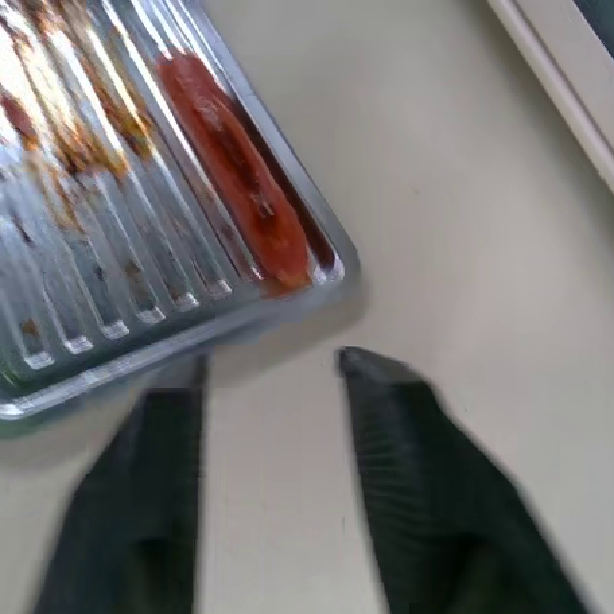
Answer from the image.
width across the sausage seen at (239, 168): 2 cm
the sausage seen at (239, 168) camera depth: 20 cm
